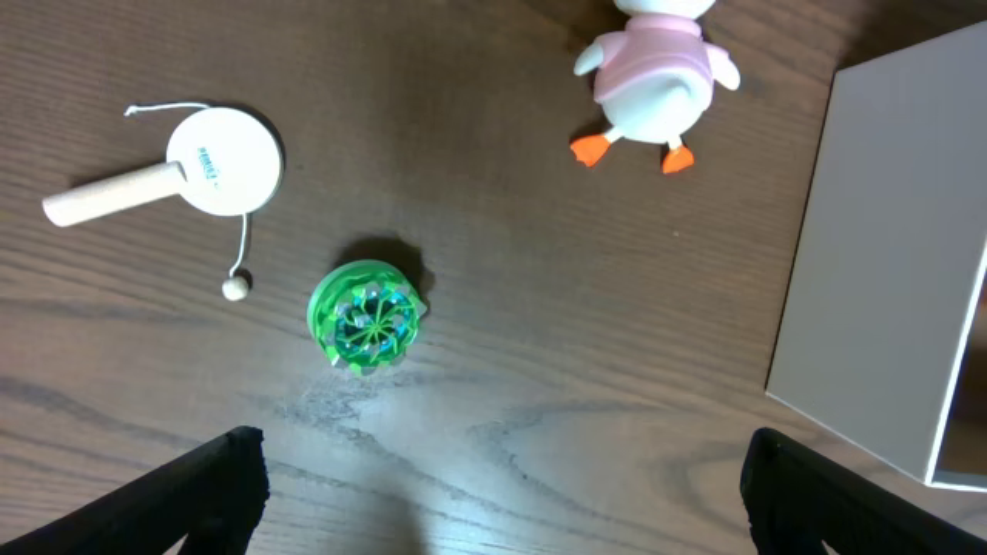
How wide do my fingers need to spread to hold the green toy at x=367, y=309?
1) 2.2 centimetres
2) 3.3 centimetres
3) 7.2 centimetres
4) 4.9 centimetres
4)
